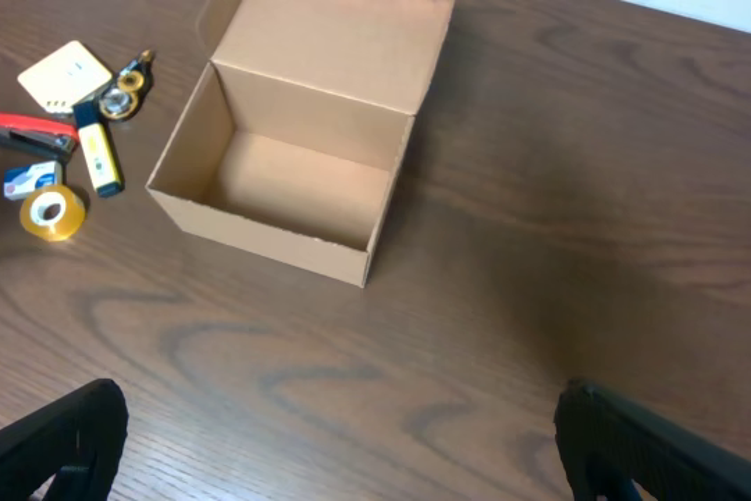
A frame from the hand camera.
For the longest reach from an image edge to the tape roll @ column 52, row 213, should the arm enter from the left or right edge? right
Would a person facing the camera need to reach to their right to get the tape roll? yes
